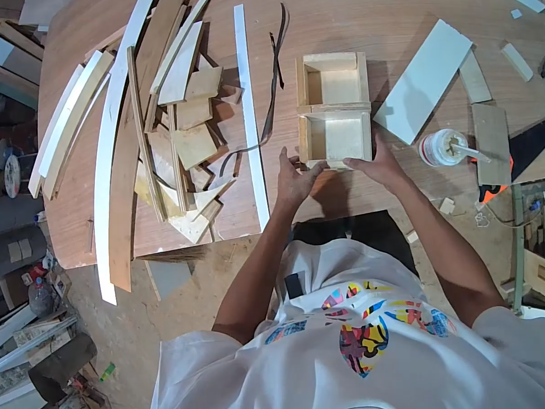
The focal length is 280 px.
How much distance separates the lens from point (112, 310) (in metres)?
1.739

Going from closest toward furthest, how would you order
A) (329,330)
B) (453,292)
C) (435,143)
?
(329,330)
(453,292)
(435,143)

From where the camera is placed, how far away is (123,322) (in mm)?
1773

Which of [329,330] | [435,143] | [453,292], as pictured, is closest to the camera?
[329,330]

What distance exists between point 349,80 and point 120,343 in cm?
239.1

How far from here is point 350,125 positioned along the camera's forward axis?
0.591 metres

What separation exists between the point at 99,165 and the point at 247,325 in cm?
71.4

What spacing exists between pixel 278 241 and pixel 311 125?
0.294 metres

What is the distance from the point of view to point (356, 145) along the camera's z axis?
59.2 centimetres

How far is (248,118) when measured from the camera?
669 millimetres

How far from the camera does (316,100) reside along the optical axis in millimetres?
616

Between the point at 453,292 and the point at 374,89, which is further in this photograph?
the point at 374,89

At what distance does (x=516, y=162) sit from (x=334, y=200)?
0.524 m

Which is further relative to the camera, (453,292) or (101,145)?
(101,145)

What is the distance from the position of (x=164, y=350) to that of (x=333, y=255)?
334 millimetres

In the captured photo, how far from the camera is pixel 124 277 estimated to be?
0.787 metres

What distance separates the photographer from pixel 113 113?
0.726 meters

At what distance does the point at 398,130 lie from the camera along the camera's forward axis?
58.5 cm

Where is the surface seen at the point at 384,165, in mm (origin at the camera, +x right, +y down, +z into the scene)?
(202, -74, 479)

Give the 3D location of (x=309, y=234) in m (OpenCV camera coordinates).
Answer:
(0.203, 0.168, 1.535)

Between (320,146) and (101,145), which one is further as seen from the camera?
(101,145)

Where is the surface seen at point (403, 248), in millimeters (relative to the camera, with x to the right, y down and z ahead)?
(306, 102, 601)

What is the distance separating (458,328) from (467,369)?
0.062m
